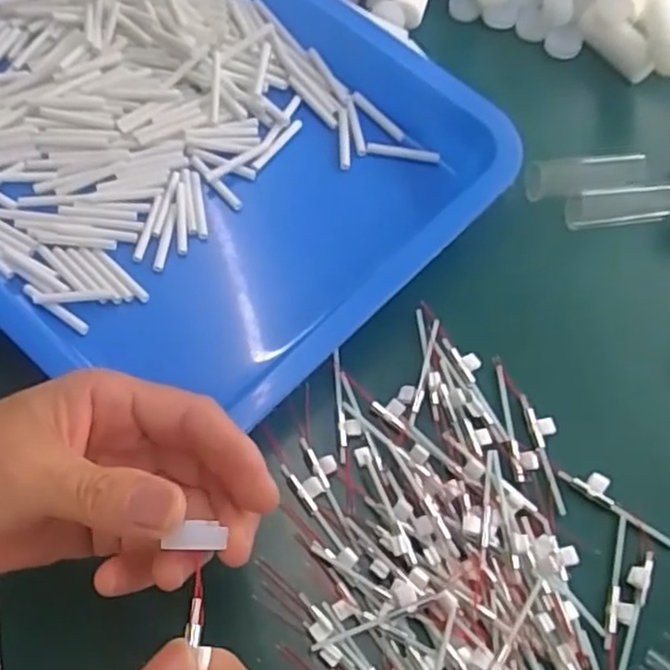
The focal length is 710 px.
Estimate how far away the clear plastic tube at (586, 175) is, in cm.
37.2
